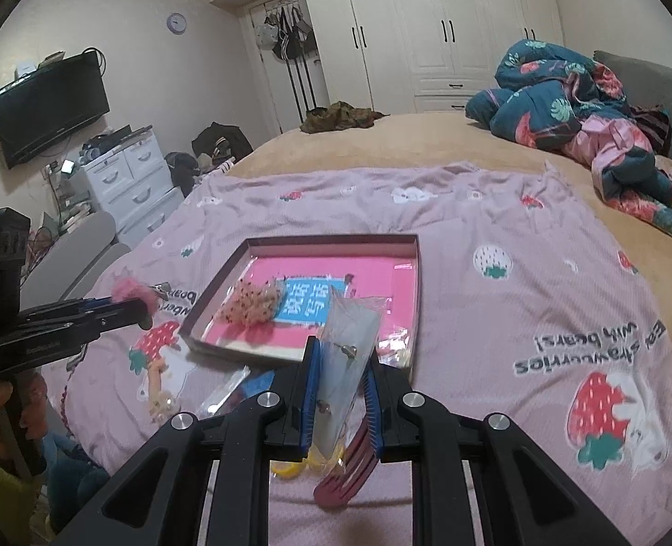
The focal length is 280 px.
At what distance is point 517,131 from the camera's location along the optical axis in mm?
827

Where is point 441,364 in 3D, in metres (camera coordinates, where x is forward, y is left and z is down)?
(0.276, -0.112, 0.098)

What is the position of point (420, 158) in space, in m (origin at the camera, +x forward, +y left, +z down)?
(0.797, -0.260, -0.356)

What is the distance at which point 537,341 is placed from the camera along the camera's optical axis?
0.259 m

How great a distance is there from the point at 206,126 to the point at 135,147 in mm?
1171

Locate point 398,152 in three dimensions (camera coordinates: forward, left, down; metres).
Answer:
(0.870, -0.209, -0.403)

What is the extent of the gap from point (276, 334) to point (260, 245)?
0.648 ft

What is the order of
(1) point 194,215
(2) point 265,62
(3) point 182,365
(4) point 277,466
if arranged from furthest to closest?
(2) point 265,62 → (1) point 194,215 → (3) point 182,365 → (4) point 277,466

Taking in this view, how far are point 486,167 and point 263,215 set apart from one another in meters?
0.617

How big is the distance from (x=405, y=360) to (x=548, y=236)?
0.337 meters

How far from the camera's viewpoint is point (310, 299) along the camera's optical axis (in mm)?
394

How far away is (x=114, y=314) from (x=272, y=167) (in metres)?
0.923

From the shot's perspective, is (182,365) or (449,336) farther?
(182,365)

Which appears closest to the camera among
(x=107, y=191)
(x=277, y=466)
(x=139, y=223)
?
(x=277, y=466)

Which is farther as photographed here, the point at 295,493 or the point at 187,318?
the point at 187,318

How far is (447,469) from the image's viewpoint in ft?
0.155

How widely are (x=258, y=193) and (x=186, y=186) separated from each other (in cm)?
120.9

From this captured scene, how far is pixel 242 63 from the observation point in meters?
2.458

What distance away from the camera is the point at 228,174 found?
105.1 cm

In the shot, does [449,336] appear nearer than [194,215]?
Yes

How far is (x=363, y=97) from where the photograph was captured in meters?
2.258

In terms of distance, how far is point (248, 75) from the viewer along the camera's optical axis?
8.607 feet

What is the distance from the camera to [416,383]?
0.875 feet
